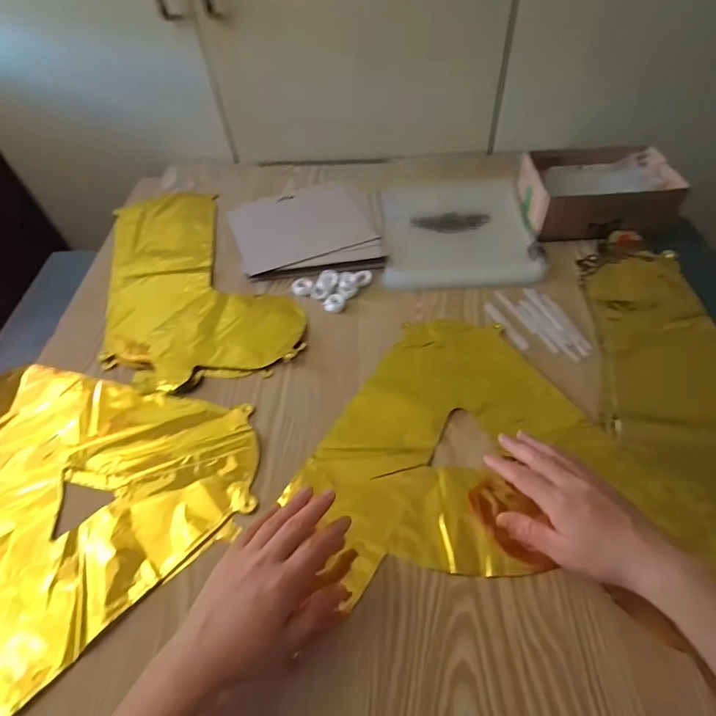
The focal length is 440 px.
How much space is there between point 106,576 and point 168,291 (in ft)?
1.180

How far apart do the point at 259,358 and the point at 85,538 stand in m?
0.243

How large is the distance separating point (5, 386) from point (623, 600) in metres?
0.684

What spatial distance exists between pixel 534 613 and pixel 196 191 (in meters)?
0.770

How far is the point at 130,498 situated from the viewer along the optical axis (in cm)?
42.7

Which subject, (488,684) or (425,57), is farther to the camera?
(425,57)

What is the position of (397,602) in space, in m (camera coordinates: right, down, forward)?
(0.032, 0.200, 0.358)

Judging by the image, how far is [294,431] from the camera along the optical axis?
0.464 metres

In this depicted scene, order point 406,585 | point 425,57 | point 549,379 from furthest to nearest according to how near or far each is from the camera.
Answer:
point 425,57
point 549,379
point 406,585

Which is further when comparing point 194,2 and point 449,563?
point 194,2

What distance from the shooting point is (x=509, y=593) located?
14.06 inches

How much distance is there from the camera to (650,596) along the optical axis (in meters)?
0.306

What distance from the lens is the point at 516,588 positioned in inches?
14.14

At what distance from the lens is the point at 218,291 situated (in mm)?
603

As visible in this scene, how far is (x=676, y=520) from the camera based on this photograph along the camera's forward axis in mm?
399

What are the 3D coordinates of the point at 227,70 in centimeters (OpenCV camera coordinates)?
(-20.9, -46.2, 70.4)

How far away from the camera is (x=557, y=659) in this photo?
1.078 ft

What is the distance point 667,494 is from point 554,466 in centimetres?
13.0

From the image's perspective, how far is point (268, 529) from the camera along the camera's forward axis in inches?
13.52

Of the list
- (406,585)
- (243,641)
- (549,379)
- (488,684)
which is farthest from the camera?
(549,379)

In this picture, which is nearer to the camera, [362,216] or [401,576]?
[401,576]

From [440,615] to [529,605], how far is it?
0.236ft

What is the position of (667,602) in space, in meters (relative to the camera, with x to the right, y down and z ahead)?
(0.213, 0.168, 0.301)
